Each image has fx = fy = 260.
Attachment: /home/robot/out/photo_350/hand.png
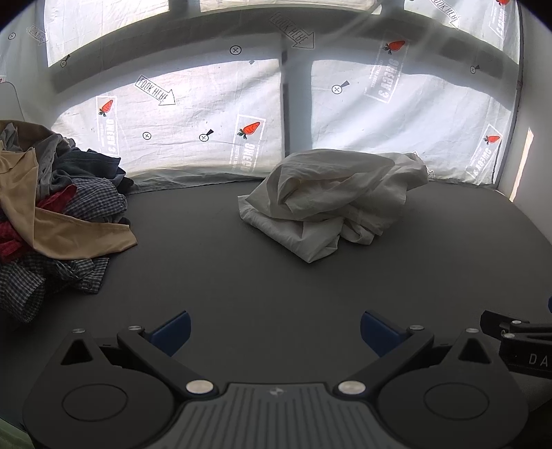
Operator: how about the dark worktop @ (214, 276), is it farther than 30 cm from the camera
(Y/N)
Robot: Y.
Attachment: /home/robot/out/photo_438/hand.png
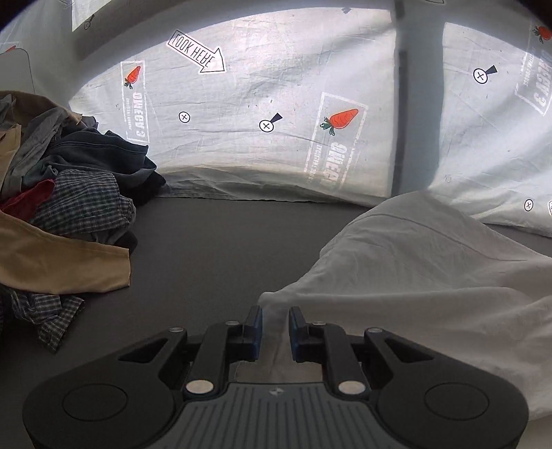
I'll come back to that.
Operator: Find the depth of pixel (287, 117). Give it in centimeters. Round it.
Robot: About 42 cm.
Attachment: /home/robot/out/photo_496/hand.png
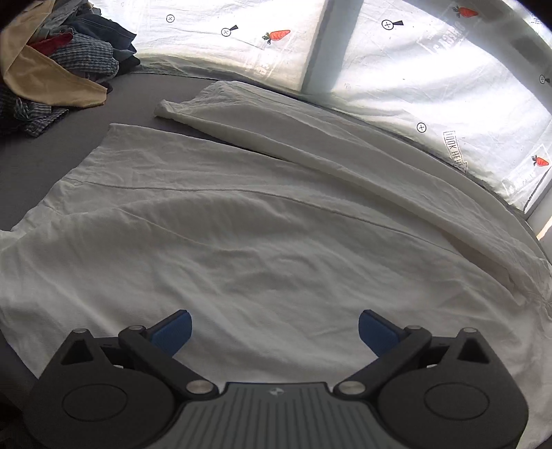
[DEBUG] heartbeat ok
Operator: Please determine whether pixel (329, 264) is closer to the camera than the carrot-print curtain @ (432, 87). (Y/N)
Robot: Y.
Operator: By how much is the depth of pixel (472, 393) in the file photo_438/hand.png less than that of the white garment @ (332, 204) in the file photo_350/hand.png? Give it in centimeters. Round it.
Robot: 44 cm.
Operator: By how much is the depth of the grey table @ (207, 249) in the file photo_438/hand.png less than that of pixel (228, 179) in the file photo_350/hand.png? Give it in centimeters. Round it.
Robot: 36 cm.
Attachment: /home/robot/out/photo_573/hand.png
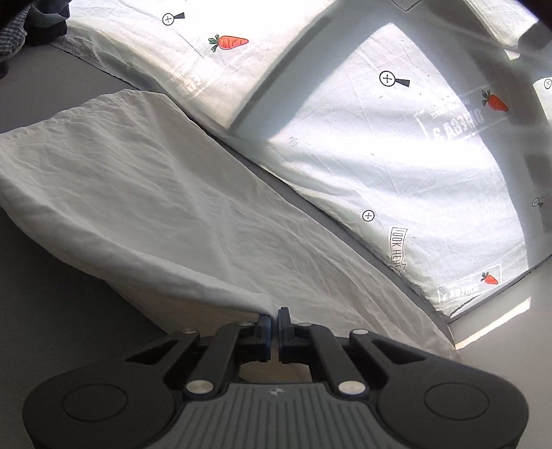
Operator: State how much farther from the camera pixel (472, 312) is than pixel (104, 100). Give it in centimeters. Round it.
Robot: About 42 cm.
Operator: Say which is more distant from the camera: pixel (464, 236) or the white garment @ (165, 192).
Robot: Pixel (464, 236).
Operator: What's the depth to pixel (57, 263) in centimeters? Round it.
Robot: About 15 cm.
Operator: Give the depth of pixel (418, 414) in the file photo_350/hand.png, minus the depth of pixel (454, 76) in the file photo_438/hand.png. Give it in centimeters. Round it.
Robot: -21 cm.
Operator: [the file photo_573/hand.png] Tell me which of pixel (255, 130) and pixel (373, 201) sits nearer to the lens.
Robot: Pixel (255, 130).
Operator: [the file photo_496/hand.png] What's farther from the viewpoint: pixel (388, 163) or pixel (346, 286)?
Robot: Pixel (388, 163).
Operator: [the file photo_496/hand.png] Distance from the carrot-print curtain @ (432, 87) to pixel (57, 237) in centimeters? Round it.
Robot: About 75 cm.
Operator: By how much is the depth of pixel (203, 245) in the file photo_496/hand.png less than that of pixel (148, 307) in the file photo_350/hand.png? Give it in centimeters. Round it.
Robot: 21 cm.
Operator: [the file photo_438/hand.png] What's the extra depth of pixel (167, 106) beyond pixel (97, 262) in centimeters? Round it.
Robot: About 12 cm.
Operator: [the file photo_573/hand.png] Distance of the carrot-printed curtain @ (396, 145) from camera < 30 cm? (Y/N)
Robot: N.
